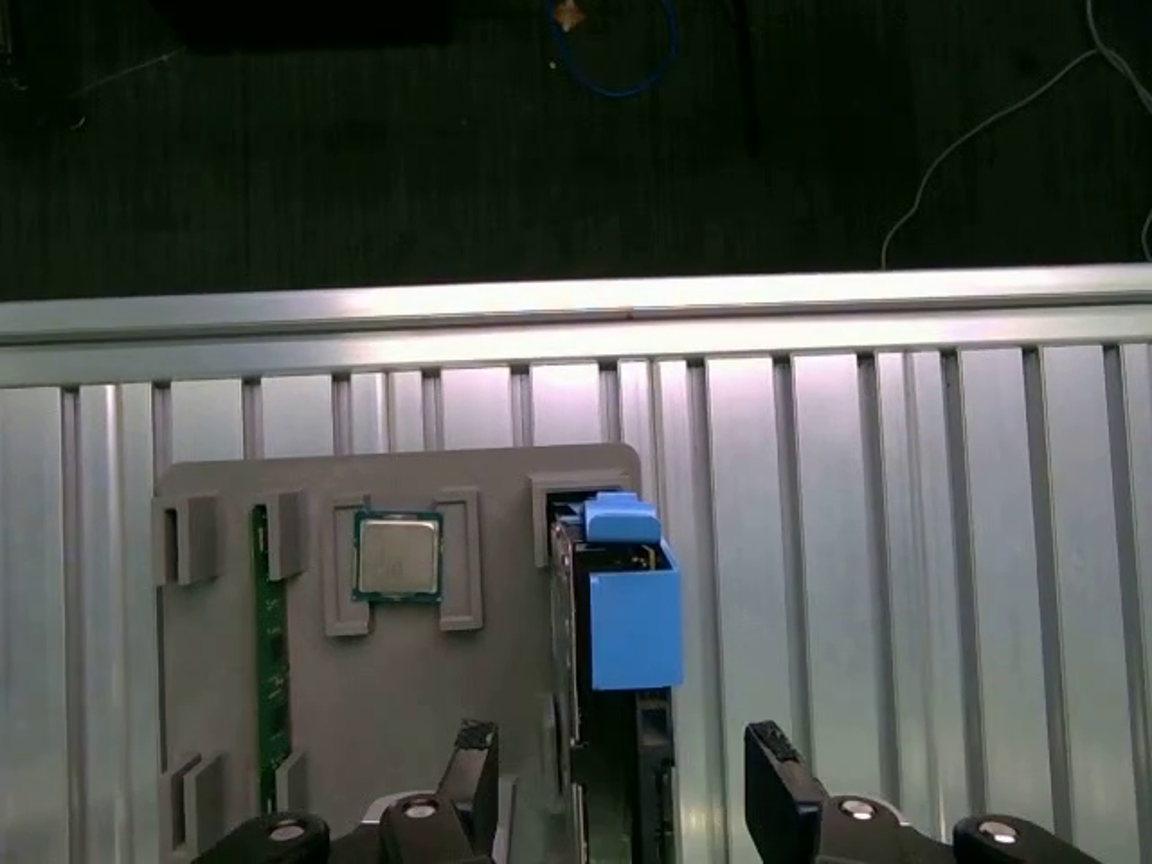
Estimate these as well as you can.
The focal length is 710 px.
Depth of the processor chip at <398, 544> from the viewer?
29.2 cm or so.
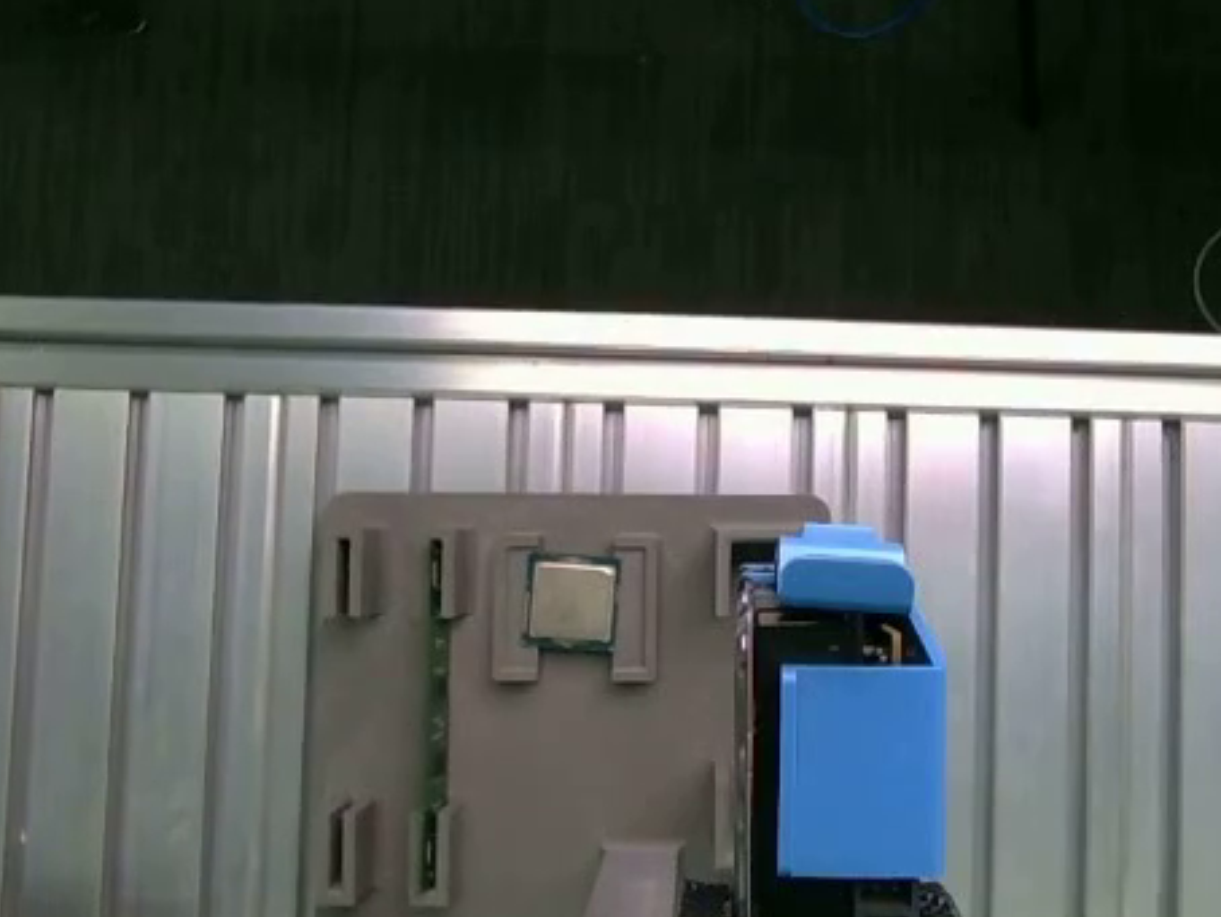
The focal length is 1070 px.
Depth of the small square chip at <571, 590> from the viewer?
42.0 cm or so.
